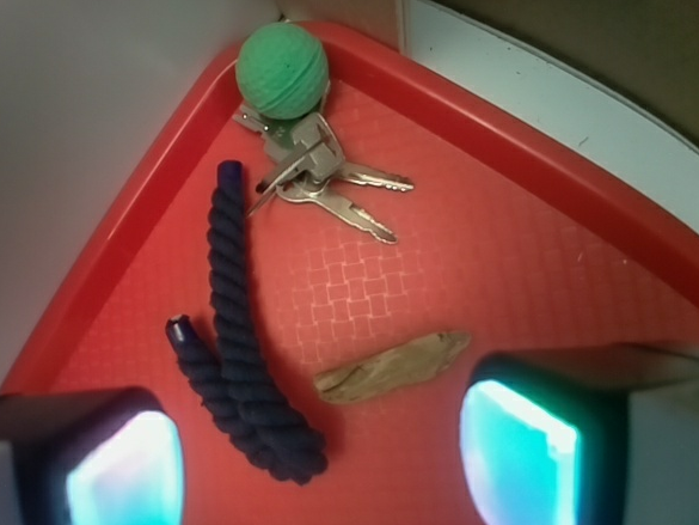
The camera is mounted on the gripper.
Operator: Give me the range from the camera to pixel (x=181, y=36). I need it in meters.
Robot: In this image, the depth of pixel (x=181, y=36) is roughly 0.171 meters.
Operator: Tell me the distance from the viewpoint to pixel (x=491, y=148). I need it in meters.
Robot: Along the camera's viewing axis, pixel (x=491, y=148) is 0.169 meters out.
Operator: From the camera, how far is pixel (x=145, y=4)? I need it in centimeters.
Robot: Pixel (x=145, y=4) has a depth from the camera of 15.1 centimeters.
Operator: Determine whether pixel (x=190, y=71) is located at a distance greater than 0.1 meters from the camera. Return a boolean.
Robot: true
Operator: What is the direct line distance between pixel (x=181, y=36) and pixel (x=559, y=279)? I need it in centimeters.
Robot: Going straight from pixel (x=181, y=36) to pixel (x=559, y=279) covers 19.7 centimeters.
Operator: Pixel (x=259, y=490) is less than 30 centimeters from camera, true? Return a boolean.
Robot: true
